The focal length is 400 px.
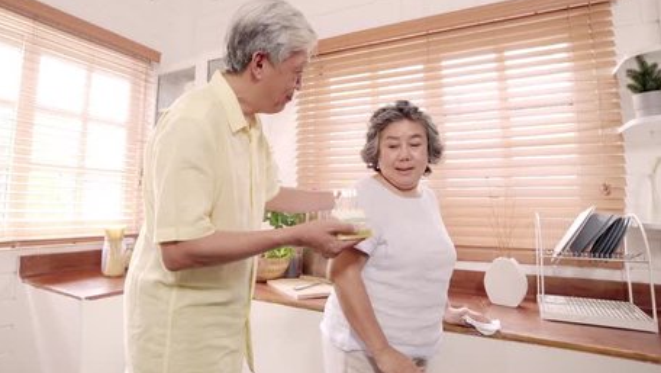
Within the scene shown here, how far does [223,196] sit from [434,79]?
5.11ft

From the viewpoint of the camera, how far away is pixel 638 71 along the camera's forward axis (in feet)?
5.35

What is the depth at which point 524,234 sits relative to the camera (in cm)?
194

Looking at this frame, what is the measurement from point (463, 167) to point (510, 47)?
2.05 ft

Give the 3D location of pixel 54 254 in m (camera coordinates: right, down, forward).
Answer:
(-1.55, 0.38, 2.12)

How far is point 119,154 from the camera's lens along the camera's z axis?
2548 mm

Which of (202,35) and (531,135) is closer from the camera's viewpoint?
(531,135)

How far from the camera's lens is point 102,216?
7.99ft

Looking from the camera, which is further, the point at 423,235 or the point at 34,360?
the point at 34,360

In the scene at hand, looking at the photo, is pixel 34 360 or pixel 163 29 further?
pixel 163 29

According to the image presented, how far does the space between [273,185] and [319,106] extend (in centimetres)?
129

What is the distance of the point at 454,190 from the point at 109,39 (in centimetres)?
227

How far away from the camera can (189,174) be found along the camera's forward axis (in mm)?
809

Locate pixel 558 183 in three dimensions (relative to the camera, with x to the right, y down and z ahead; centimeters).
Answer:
(101, -2, 188)

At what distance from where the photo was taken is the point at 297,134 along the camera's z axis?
2.51m

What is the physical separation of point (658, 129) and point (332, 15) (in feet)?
5.64

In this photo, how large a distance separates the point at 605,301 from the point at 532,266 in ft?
0.91

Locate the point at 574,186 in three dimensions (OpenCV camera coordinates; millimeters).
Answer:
(1065, -7, 1856)

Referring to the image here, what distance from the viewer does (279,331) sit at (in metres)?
1.78

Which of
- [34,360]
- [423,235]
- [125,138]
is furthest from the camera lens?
[125,138]

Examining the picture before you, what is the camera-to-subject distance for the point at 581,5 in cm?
186

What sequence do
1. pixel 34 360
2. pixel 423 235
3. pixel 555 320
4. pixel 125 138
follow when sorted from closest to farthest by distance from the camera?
pixel 423 235, pixel 555 320, pixel 34 360, pixel 125 138

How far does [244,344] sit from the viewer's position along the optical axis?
105cm
